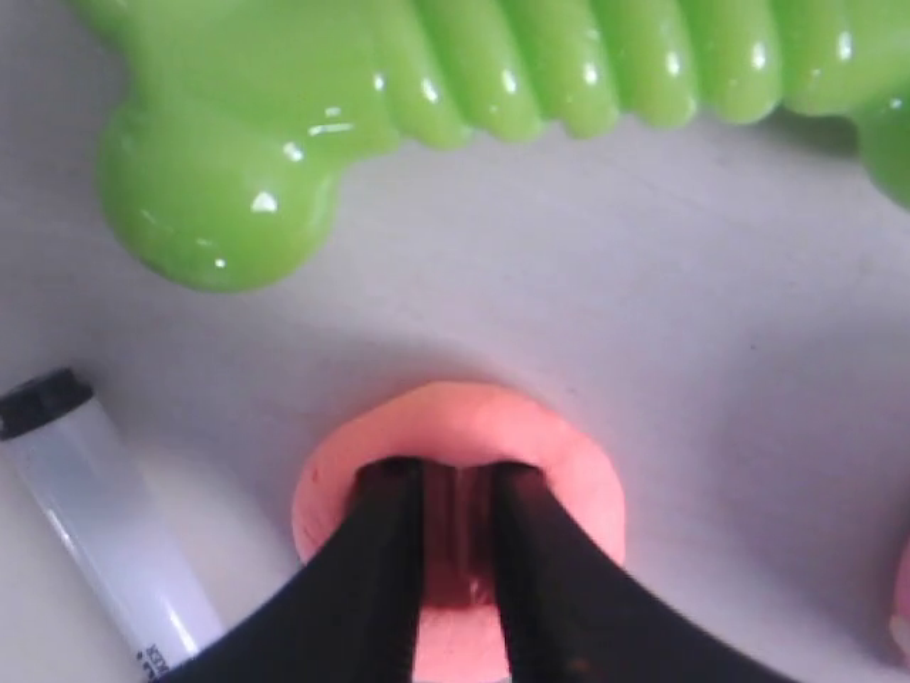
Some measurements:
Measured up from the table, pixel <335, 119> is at 2 cm.
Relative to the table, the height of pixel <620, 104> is 2 cm.
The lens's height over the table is 11 cm.
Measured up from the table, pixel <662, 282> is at 0 cm.
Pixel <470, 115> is 2 cm above the table.
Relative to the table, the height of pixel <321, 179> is 2 cm.
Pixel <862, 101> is 2 cm above the table.
